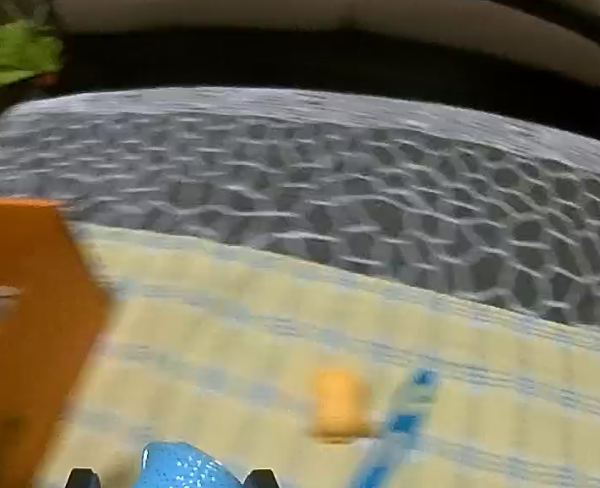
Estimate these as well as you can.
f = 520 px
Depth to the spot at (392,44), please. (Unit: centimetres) 82.9 centimetres
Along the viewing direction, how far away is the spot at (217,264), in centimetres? 32.8 centimetres
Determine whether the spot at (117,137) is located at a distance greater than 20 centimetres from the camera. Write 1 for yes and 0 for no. 1
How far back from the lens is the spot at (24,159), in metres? 0.446 metres
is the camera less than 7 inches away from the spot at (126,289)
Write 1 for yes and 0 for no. 0
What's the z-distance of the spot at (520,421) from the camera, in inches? 9.8 inches
